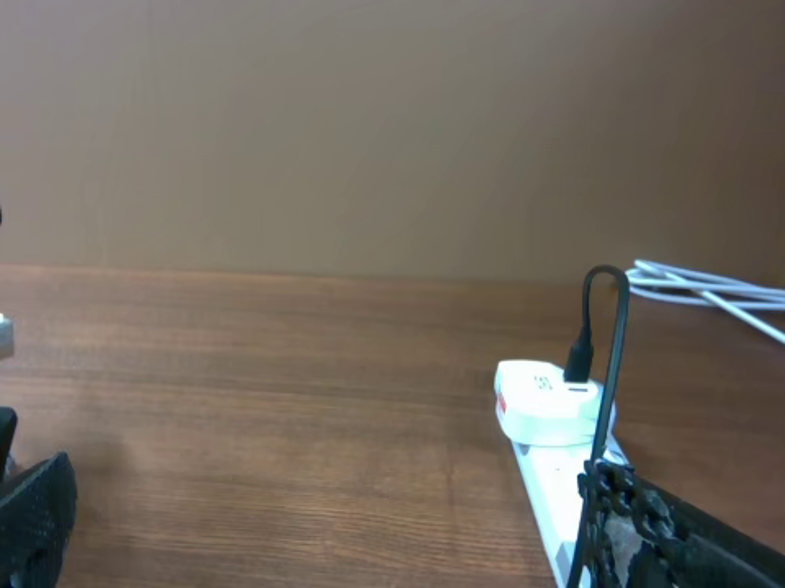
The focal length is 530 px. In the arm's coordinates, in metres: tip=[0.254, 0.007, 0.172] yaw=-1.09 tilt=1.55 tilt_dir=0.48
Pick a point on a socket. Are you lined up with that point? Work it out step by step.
Socket: at (551, 407)
Spot straight below the gripper: below the image
Gap right in the image ≈ 0.142 m
Gap up in the image ≈ 0.202 m
Image right, in the arm's axes = (cos(yaw), sin(yaw)) = (cos(-1.09), sin(-1.09)) = (0.462, -0.887)
Image up, in the arm's axes = (-sin(yaw), cos(yaw)) = (0.887, 0.462)
Move = gap right × image right + gap up × image up = 0.142 × (0.462, -0.887) + 0.202 × (0.887, 0.462) = (0.245, -0.033) m
New position = tip + move = (0.254, 0.007) + (0.245, -0.033) = (0.499, -0.026) m
Length of the move = √(0.245² + (-0.033)²) = 0.247 m
Lined up (within 0.02 m)? 0.247 ≥ 0.02, so no
